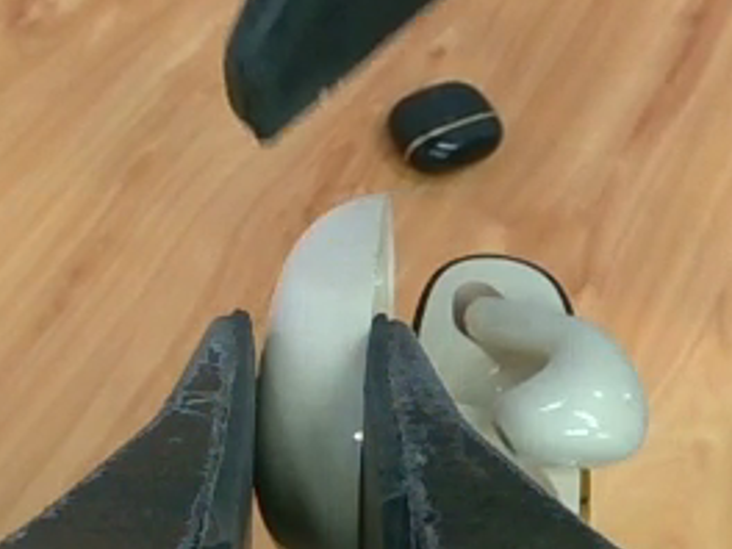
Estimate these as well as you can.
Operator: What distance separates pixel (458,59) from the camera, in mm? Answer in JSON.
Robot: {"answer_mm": 628}
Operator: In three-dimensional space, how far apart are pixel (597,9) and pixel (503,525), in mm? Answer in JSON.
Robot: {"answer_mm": 616}
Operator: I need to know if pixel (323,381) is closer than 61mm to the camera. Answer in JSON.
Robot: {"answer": false}
